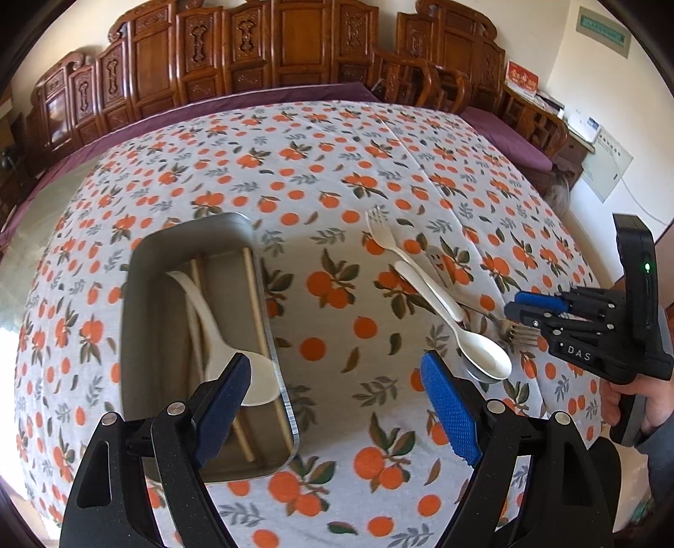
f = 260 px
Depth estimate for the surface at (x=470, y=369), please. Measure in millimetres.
209
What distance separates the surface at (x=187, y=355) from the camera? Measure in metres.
0.196
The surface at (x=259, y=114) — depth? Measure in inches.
18.1
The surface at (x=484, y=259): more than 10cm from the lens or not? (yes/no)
yes
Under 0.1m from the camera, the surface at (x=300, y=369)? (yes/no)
no
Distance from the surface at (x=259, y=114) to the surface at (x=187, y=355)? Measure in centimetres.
51.4
